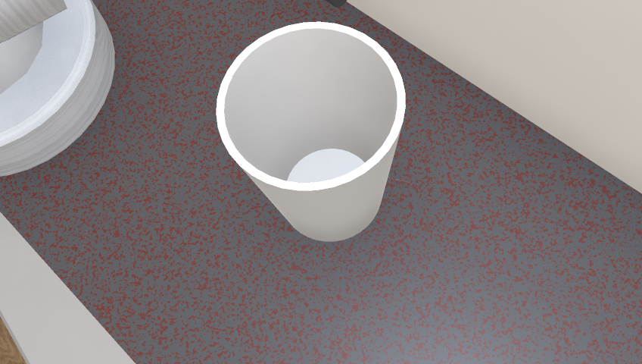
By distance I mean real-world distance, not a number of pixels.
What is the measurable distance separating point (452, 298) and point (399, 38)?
5.39 inches

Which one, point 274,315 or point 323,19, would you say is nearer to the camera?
point 274,315

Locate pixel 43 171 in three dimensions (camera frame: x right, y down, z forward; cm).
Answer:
(-13.9, -0.5, 37.0)

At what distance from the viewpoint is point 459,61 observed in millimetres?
345

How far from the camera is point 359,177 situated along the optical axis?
0.258 m

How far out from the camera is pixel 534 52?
298 mm

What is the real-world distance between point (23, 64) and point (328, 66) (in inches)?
5.94

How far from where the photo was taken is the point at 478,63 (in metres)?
0.335

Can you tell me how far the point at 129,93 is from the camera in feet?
1.257

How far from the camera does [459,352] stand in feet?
1.041

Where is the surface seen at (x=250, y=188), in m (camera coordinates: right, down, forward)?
(-0.034, 0.003, 0.356)

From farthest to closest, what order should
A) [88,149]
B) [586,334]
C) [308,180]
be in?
[88,149] > [308,180] > [586,334]

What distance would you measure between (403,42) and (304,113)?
8.2cm

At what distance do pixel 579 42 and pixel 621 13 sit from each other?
2.8cm

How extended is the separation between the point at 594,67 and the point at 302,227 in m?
0.135

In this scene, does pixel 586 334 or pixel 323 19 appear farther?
pixel 323 19

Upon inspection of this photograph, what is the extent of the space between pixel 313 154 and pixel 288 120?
0.034m

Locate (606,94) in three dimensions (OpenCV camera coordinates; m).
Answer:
(0.110, -0.034, 0.286)

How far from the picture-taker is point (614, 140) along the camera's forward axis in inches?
12.09

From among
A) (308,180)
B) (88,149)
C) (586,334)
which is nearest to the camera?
(586,334)

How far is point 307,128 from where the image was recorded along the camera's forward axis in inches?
13.29

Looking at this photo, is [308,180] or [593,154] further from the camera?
[308,180]

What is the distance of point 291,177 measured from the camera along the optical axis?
352 millimetres
